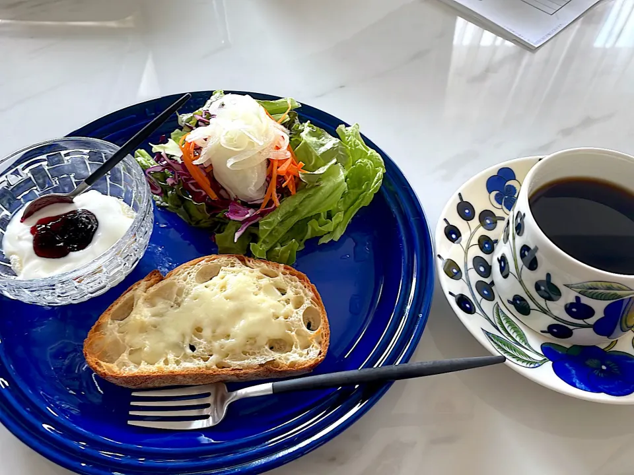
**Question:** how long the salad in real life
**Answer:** I make the salad about 5.6 in.

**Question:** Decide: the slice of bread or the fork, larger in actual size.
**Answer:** The fork comes out bigger.

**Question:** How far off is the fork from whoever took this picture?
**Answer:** Depth: 16.1 in.

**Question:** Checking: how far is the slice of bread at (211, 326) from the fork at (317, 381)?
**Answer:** Looks like 2.6 in.

